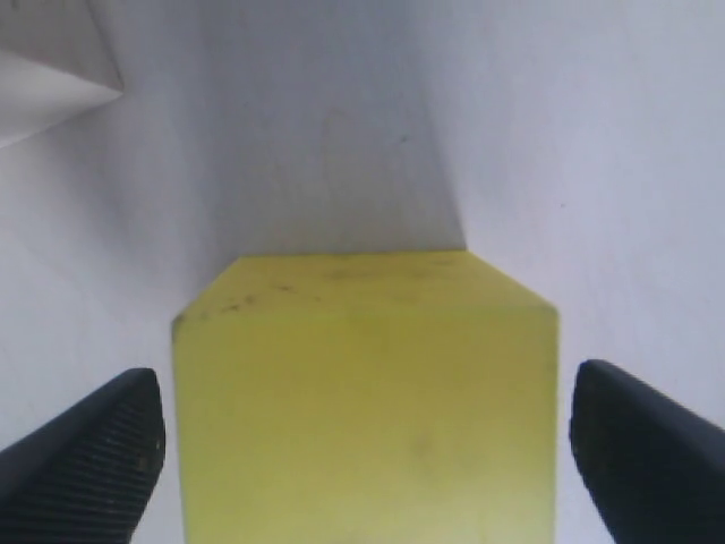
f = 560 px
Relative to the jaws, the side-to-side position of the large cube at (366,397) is 0.1 cm left.
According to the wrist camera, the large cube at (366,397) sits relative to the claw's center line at 2.3 cm up.
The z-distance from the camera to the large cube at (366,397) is 8.5 cm.
